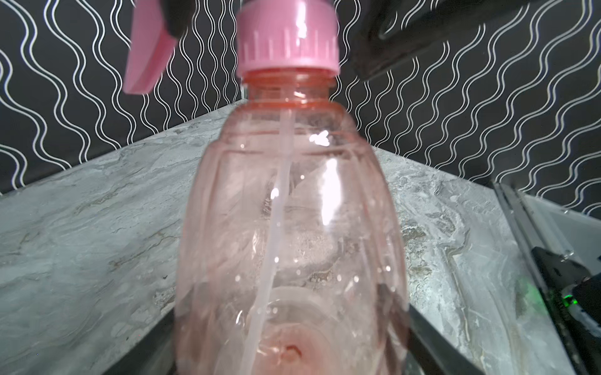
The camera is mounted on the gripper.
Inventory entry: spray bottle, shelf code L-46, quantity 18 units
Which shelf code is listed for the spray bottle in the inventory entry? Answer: L-46
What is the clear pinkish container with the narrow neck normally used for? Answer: Holding liquid
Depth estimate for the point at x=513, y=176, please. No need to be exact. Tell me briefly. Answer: 49 cm.
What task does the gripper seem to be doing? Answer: Gripping or handling a bottle
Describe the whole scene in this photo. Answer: A see-through pinkish bottle with a pink ribbed collar and a thin tube inside fills the middle of the view, with dark gripper parts around it. It is seen over a grey and white marble-patterned surface. Behind it is a dark backdrop with wavy pale lines, and a dark object with a small green glow is at the right edge.
